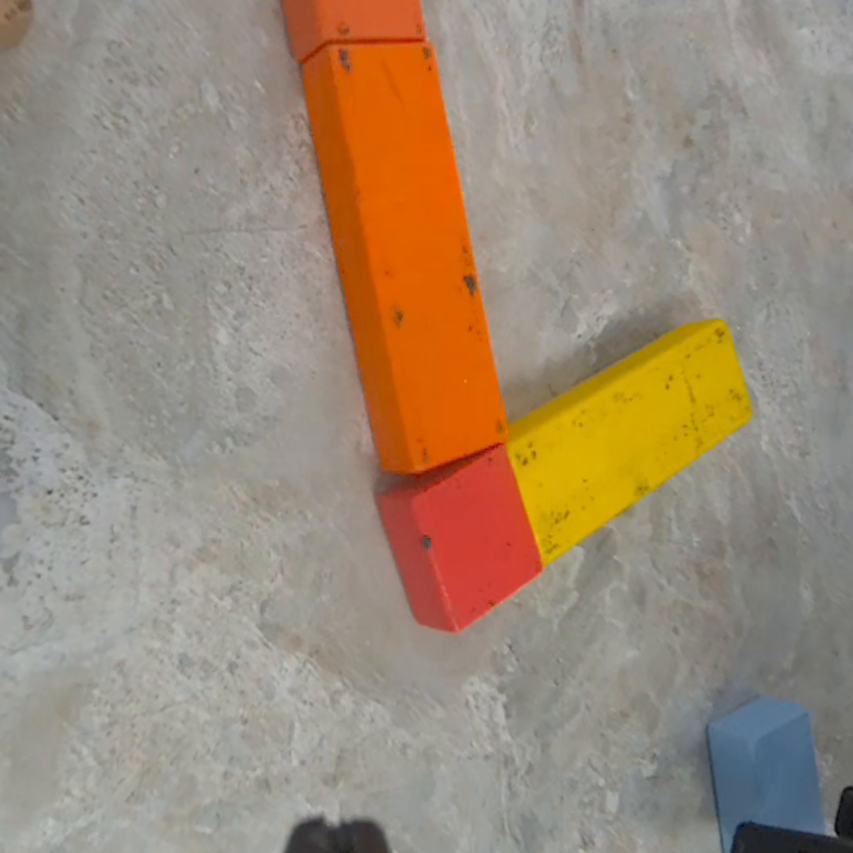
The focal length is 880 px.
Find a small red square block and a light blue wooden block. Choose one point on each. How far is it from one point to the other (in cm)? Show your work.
Small red square block: pixel (458, 524), depth: about 19.5 cm
Light blue wooden block: pixel (765, 770), depth: about 24.6 cm
Gap in the image plane: about 11.8 cm
Depth gap = 24.6 - 19.5 = 5.1 cm
Distance = sqrt(gap in the image plane^2 + depth gap^2) = sqrt(11.8^2 + 5.1^2) = 12.9 cm
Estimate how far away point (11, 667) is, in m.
0.159
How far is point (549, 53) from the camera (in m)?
0.242
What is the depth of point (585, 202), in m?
0.246
